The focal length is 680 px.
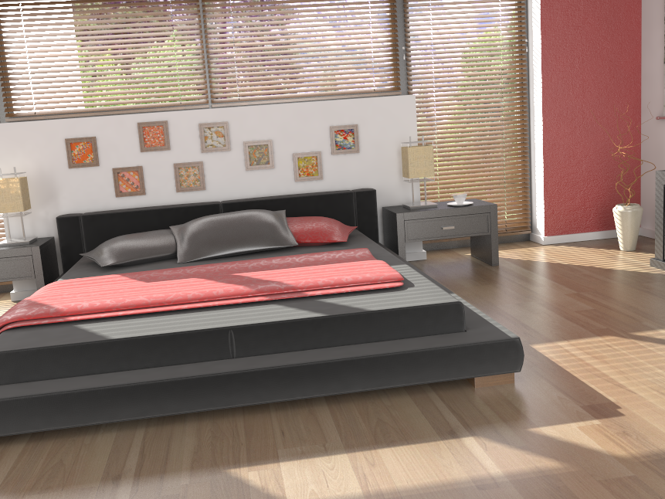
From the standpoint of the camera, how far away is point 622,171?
482 cm

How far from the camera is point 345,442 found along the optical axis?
2271 millimetres

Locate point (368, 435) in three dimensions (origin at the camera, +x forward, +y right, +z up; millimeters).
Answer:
(2317, 119, -624)

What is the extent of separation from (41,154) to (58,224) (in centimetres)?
51

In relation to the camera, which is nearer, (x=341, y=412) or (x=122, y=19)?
(x=341, y=412)

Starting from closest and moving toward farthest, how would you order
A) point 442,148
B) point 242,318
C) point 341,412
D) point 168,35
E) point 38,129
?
point 341,412 < point 242,318 < point 38,129 < point 168,35 < point 442,148

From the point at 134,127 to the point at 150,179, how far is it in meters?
0.37

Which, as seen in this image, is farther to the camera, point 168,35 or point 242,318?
point 168,35

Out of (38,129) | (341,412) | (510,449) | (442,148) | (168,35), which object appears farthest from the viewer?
(442,148)

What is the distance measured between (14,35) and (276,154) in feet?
6.50

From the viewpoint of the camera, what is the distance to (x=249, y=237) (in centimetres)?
403

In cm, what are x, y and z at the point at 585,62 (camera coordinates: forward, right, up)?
(515, 189, 140)

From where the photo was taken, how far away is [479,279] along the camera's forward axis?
4375 mm

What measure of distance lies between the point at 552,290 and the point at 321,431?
2113 mm

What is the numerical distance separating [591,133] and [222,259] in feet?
10.0

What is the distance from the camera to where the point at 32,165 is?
4525 mm

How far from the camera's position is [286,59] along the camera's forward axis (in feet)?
16.5

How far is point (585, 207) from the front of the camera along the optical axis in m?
5.35

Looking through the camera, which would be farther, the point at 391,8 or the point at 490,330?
the point at 391,8

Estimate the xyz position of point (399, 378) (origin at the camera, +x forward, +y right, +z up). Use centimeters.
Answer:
(257, 25, -48)

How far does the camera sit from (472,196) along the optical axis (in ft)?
17.7

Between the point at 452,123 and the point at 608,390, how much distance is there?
10.1 feet

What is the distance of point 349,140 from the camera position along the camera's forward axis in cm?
485
